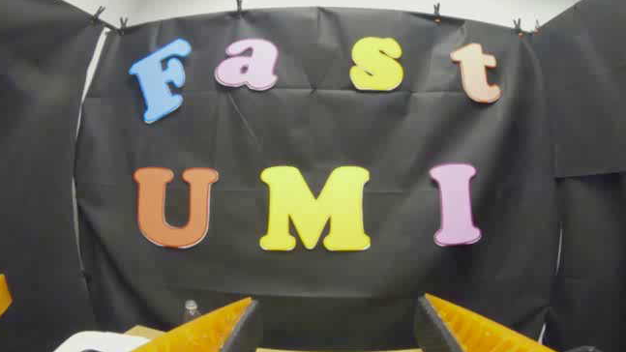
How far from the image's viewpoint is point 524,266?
3.002ft

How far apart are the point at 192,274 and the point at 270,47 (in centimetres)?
100.8

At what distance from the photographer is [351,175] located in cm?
105.1

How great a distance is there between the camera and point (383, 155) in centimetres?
106.3

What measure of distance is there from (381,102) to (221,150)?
612 millimetres

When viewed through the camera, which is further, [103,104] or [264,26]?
[264,26]

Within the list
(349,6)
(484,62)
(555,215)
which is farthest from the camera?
(349,6)

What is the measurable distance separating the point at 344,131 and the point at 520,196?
719 millimetres

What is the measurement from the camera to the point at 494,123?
1.035 m

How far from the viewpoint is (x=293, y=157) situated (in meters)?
1.073

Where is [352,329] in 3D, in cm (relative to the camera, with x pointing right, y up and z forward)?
(12.6, -59.0, 93.2)

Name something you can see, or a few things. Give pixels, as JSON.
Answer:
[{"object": "rice cooker", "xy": [80, 343]}]

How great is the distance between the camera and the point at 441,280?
37.24 inches

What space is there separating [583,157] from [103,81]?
189.9 centimetres

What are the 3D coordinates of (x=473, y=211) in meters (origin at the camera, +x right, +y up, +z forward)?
(0.562, -0.140, 0.983)

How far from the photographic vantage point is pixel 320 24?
3.829 feet

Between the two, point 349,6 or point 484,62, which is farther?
point 349,6

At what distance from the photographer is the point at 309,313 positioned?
3.113ft
